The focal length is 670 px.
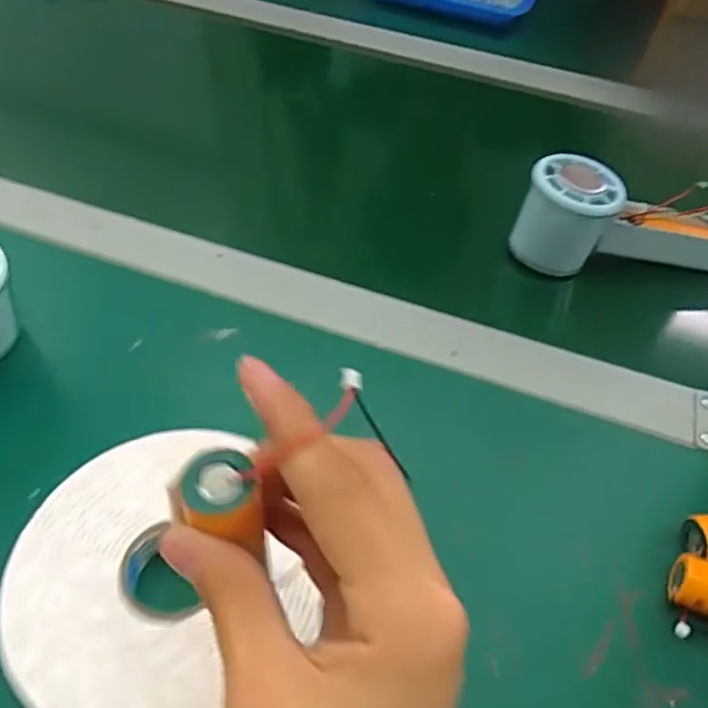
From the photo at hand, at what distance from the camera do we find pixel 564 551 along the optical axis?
322mm

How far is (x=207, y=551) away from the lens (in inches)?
7.08

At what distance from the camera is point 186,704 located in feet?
0.819

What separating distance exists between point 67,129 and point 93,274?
0.945m

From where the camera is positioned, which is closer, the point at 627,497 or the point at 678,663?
the point at 678,663

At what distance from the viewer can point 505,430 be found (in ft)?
1.179

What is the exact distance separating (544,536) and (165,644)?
0.584ft

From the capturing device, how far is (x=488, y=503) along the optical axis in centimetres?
33.8

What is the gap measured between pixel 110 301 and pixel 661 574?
32.6 cm

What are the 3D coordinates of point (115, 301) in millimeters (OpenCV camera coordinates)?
(-141, -31, 399)

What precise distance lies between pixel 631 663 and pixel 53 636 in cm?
23.4

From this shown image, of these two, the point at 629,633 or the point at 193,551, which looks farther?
the point at 629,633

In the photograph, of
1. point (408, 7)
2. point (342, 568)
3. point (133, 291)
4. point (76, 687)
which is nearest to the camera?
point (342, 568)

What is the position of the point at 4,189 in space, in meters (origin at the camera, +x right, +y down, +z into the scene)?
(-0.242, -0.114, 0.463)

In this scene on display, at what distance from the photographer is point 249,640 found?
167 mm

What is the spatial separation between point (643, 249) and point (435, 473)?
0.215 m

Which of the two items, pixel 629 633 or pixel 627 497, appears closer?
pixel 629 633

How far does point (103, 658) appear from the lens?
0.258 metres

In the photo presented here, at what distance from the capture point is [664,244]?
43.5 centimetres

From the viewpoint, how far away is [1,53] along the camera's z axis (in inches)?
43.28

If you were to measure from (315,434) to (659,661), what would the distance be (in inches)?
8.31

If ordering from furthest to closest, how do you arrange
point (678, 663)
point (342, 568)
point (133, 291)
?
point (133, 291) → point (678, 663) → point (342, 568)

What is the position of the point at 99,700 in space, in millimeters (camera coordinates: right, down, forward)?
(-92, 125, 249)
